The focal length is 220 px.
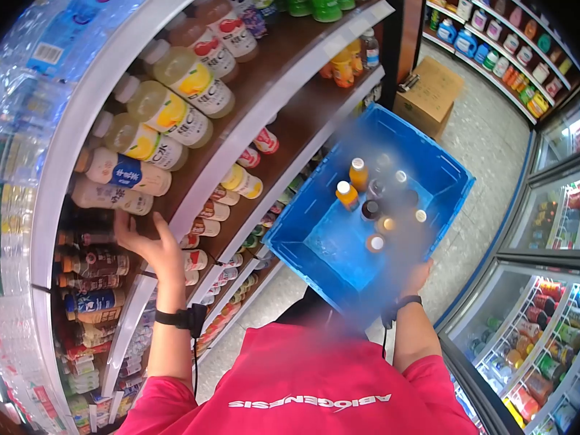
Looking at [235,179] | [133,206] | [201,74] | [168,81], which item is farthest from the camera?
[235,179]

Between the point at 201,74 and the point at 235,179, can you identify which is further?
the point at 235,179

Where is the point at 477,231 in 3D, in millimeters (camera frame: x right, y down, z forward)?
(1243, 52, 1082)

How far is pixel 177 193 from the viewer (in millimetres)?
391

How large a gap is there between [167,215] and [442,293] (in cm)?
147.4

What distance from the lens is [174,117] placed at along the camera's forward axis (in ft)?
0.935

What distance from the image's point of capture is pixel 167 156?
341 mm

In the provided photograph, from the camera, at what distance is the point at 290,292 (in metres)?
1.405

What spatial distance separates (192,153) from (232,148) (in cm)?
8.5

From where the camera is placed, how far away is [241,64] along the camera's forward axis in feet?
1.254

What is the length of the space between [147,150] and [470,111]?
192.6cm

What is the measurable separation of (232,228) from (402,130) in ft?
2.131

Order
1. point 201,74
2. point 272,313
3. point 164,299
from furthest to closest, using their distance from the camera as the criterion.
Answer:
1. point 272,313
2. point 164,299
3. point 201,74

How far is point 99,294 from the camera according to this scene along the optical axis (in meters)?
0.357

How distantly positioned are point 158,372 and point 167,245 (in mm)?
229

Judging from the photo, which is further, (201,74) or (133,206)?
(133,206)

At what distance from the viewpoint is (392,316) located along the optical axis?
446 mm

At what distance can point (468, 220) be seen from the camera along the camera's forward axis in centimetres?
112.7

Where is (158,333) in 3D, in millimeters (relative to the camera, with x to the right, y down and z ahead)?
(-233, 199, 302)

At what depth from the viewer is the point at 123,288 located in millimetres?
429

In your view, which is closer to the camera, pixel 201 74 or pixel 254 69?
pixel 201 74

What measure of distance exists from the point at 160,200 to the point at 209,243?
32.7 cm

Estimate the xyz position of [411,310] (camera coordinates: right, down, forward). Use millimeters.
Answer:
(261, 191, 392)
